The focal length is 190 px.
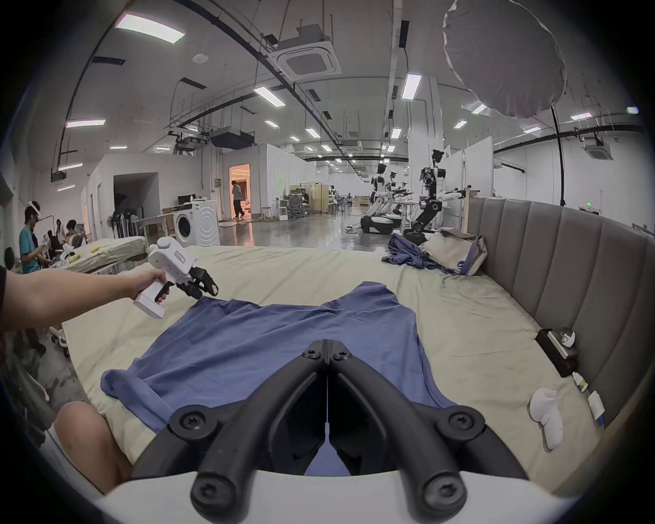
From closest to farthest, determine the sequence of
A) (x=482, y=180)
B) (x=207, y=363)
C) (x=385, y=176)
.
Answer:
(x=207, y=363)
(x=482, y=180)
(x=385, y=176)

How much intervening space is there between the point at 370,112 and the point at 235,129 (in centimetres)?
511.5

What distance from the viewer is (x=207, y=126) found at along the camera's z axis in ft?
18.233

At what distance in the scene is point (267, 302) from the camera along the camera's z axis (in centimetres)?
55.0

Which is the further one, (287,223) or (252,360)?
(287,223)

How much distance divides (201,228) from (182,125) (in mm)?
5074

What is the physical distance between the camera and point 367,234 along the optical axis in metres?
4.110

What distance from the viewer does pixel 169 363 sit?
278 millimetres

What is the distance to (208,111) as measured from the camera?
3870 mm

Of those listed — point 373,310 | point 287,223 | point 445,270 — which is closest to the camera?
point 373,310

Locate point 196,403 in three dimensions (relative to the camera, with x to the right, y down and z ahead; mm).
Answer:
(-208, 224, 207)

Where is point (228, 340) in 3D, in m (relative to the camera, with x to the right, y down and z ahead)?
(-0.219, 0.175, 0.373)

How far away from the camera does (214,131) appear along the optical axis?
5203 mm

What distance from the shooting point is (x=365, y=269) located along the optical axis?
800mm

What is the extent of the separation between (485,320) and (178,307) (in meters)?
0.911

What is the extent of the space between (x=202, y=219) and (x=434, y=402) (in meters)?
3.415

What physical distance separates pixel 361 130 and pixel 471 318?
8.412m

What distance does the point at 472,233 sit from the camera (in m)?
0.803

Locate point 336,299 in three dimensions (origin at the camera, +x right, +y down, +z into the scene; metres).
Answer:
(0.026, 0.111, 0.570)

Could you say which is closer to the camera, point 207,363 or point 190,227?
point 207,363

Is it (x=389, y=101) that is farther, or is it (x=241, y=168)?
(x=241, y=168)

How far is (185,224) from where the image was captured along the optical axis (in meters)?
2.609

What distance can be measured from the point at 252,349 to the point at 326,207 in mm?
7156
